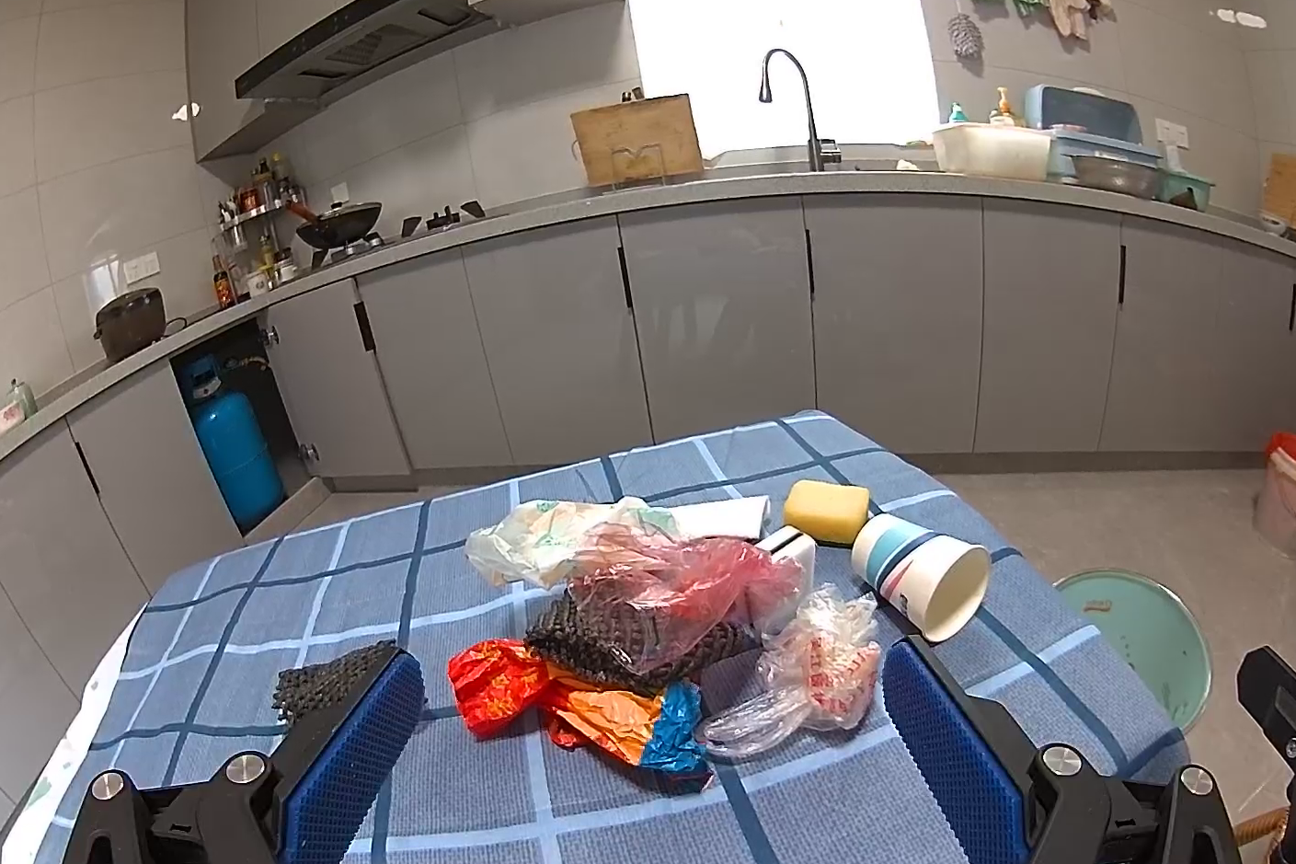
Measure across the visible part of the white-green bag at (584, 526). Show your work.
Real span ≈ 12.8 cm
Opposite edges: (477, 569), (645, 502)
Span in pixels = √((645 - 477)² + (569 - 502)²) = 181 px
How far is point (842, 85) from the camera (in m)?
1.358
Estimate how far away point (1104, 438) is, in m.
1.167
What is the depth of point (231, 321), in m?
1.397
